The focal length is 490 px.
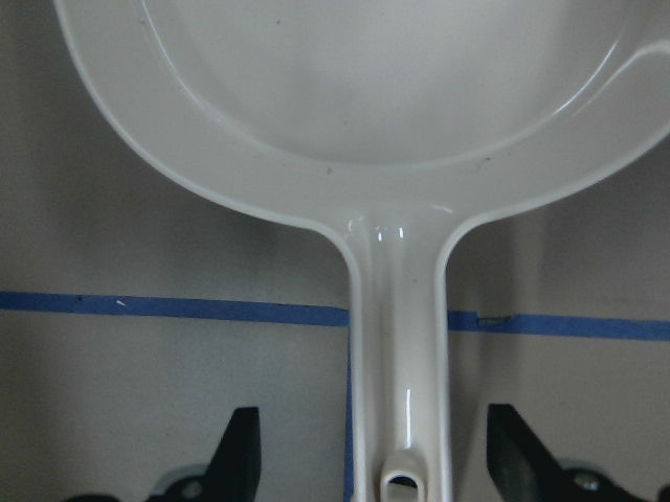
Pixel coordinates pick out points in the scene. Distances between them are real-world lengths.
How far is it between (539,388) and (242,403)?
0.145 m

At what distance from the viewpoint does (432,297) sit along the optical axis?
159 millimetres

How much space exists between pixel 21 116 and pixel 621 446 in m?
0.322

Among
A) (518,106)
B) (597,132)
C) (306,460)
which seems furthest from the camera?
(306,460)

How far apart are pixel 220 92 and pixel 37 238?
117mm

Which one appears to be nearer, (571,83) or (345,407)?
(571,83)

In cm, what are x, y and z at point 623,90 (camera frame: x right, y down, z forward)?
(10.3, -5.8, 17.4)

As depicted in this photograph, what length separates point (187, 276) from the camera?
0.232 m

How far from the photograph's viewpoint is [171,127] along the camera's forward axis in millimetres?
176

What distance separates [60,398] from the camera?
25.3 cm

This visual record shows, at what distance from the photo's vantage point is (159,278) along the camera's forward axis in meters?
0.233

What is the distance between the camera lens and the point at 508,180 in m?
0.171

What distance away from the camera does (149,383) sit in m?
0.247

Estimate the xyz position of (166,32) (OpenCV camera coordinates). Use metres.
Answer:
(-0.069, -0.090, 0.198)

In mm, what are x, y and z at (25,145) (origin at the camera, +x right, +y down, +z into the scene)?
(-143, -49, 223)

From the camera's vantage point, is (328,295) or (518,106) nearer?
(518,106)

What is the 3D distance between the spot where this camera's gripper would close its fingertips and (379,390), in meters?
0.012

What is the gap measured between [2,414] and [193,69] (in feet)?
0.688

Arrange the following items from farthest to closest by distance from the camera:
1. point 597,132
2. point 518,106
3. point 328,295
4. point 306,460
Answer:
1. point 306,460
2. point 328,295
3. point 518,106
4. point 597,132

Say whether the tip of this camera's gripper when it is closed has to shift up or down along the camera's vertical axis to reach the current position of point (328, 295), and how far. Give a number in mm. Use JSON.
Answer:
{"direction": "up", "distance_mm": 38}

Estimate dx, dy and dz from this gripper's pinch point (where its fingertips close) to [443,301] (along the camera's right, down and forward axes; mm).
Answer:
(23, -41, 1)

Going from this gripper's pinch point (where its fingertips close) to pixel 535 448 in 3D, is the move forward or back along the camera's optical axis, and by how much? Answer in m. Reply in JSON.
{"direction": "back", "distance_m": 0.037}

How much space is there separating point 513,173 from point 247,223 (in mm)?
116

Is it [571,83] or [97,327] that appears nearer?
[571,83]

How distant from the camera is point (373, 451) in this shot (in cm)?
16.2

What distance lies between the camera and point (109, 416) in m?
0.253
